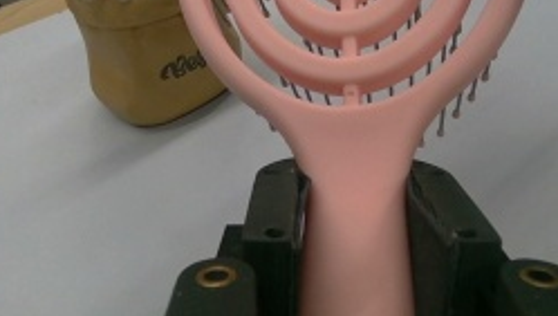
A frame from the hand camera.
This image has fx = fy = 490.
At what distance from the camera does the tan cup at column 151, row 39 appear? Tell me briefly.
That's 234 mm.
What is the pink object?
A hairbrush
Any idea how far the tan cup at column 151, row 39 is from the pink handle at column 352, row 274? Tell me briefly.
Roughly 188 mm.
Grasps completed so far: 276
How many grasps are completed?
276 grasps have been completed so far.
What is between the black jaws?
The handle of the pink hairbrush is between the black jaws.
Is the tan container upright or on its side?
Upright
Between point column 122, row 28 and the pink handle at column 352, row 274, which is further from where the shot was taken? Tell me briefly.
Point column 122, row 28, I'd say.
